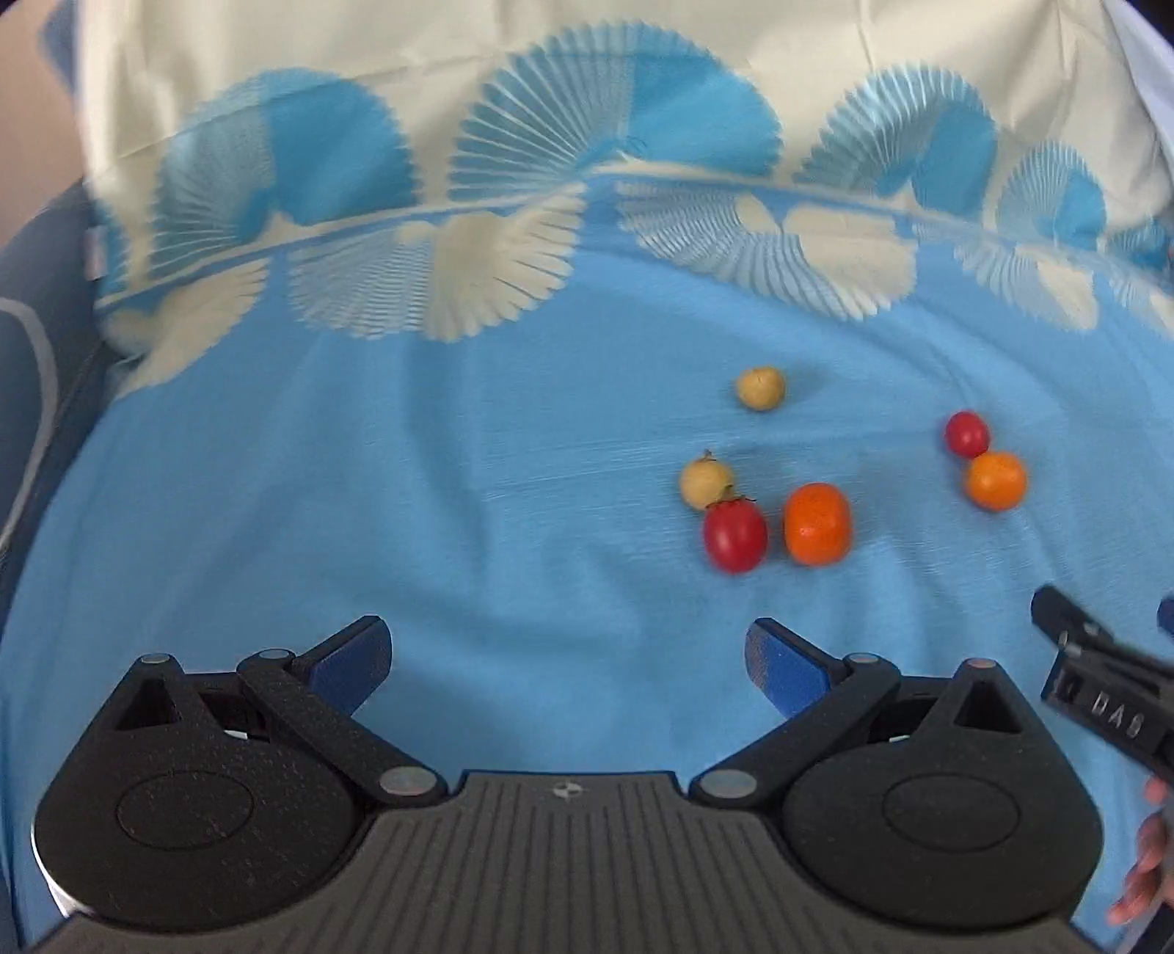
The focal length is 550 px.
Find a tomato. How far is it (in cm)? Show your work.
Pixel: (735, 534)
Opposite edges: (735, 497), (735, 573)
Apparent size = 573 - 497 = 76 px
Real size ~ 3.4 cm
Distance from the camera = focal length * real size / apparent size = 550 * 3.4 / 76 = 24.6 cm
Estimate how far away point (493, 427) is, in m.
0.292
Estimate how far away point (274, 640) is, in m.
0.227
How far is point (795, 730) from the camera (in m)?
0.071
